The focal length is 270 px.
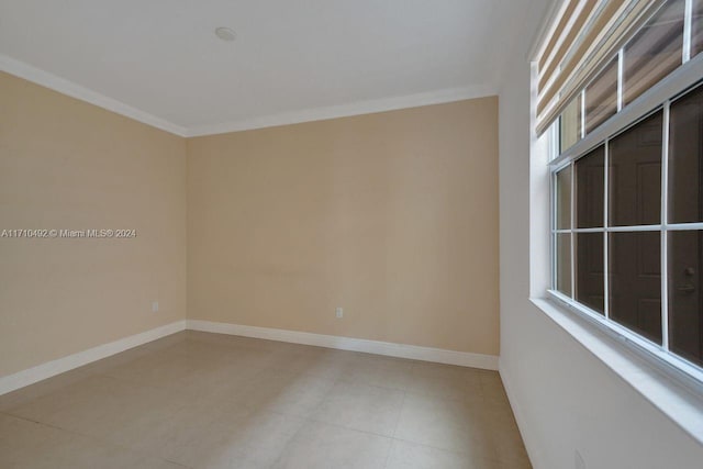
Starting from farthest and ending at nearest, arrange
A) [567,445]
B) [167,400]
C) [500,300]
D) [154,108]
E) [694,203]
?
1. [154,108]
2. [500,300]
3. [167,400]
4. [567,445]
5. [694,203]

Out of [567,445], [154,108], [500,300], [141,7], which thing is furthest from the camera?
[154,108]

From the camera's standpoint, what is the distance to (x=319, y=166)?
319 centimetres

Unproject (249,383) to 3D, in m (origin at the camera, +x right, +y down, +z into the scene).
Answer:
(-0.89, 1.31, 2.40)

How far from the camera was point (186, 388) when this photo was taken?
2.34 meters

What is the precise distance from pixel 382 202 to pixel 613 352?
2.23 meters

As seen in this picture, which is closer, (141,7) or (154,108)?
(141,7)

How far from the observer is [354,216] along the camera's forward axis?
3.06m

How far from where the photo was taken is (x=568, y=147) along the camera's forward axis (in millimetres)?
1431

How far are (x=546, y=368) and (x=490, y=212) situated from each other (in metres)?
1.57

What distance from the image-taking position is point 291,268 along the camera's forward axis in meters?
3.34

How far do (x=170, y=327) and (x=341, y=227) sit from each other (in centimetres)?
266

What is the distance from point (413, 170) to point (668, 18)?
208 centimetres

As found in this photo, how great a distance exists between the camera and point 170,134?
12.0ft

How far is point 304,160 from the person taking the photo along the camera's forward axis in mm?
3254

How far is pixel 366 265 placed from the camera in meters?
3.02

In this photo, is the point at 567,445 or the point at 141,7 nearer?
the point at 567,445

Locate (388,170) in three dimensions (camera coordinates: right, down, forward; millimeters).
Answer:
(394, -681, 2930)

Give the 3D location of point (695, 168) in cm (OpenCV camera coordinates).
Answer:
(89, -17, 71)

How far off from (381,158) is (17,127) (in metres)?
3.24

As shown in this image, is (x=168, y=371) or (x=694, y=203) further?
(x=168, y=371)

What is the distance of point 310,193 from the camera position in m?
3.23

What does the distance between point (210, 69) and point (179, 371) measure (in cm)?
280
